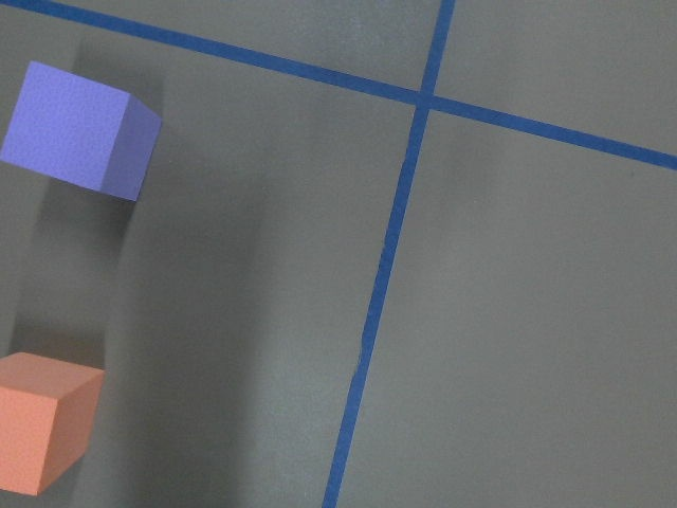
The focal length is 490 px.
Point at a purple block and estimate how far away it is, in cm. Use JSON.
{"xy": [80, 131], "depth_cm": 28.2}
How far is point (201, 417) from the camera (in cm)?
34.9
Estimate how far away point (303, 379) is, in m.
0.35
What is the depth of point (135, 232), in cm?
34.4
